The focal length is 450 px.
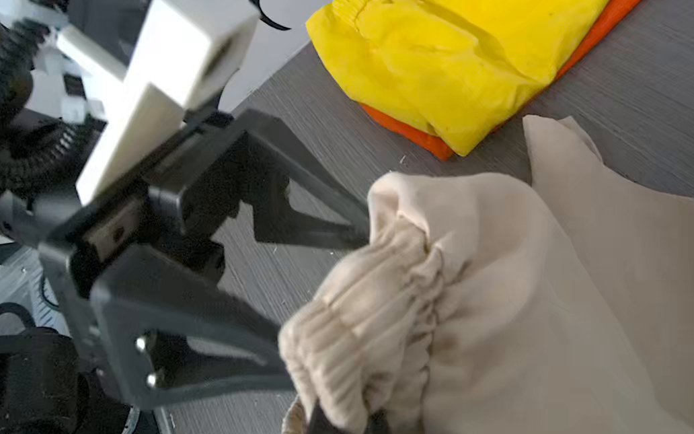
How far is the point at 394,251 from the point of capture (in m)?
0.107

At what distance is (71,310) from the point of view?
0.562ft

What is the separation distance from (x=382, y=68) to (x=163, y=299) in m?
0.379

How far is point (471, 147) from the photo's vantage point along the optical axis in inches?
16.68

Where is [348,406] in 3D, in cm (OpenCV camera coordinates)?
(0.0, 3.2, 8.6)

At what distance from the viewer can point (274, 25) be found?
652 millimetres

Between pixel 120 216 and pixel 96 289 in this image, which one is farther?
pixel 120 216

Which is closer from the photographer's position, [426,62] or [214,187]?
[214,187]

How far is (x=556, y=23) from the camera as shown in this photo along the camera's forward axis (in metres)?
0.425

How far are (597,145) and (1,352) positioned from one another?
52.7cm

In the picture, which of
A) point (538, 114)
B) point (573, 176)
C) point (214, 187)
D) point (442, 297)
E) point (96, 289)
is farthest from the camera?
point (538, 114)

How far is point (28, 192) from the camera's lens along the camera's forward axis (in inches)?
7.54

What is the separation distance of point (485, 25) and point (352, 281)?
1.460ft

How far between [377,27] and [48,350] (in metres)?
0.413

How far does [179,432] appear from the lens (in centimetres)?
46.2

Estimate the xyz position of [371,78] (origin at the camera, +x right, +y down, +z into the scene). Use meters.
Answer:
(0.027, -0.142, 0.477)

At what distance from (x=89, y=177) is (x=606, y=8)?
1.565 ft

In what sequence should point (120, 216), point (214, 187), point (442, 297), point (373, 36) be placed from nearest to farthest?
point (442, 297)
point (120, 216)
point (214, 187)
point (373, 36)

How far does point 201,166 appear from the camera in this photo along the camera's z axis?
190 millimetres

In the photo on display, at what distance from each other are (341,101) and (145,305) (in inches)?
17.10

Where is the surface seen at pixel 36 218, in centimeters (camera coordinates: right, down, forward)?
(-12.6, -0.1, 19.2)

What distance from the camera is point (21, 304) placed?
620 millimetres

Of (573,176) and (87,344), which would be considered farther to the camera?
(573,176)
